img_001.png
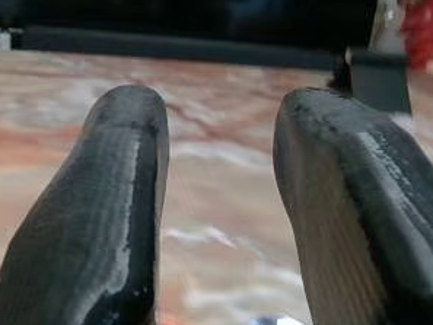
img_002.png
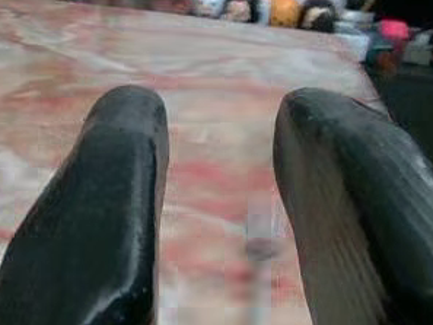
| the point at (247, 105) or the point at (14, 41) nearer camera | the point at (247, 105) |
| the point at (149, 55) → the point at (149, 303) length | 26 inches |
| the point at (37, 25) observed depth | 31 inches |
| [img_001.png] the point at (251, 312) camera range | 11 inches |
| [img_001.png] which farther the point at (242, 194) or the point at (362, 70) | the point at (362, 70) |
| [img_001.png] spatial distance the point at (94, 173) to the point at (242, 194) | 14 inches |
